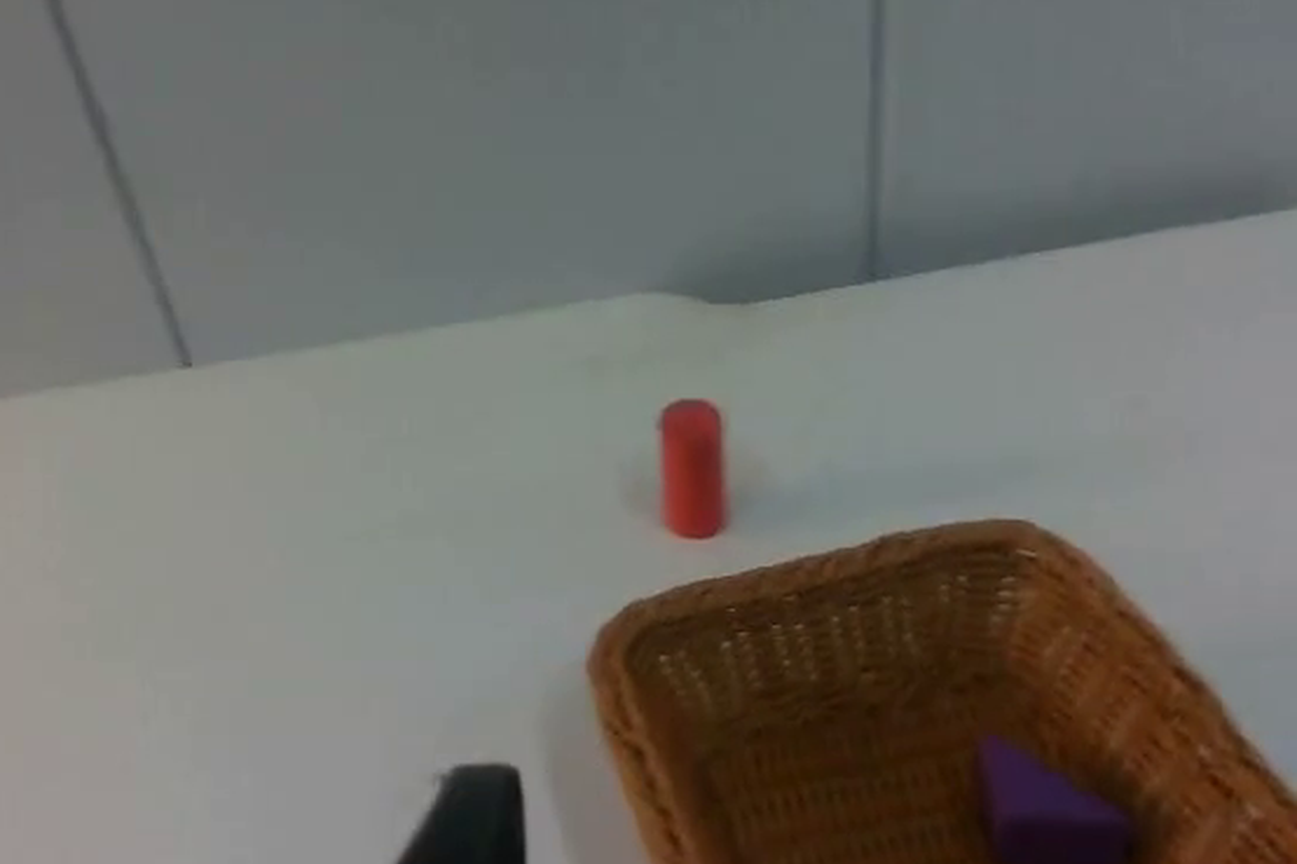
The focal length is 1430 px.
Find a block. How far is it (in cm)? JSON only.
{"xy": [1052, 813], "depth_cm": 48.6}
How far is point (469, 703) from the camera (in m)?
0.598
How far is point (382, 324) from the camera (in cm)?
84.0
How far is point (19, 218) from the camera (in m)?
0.770
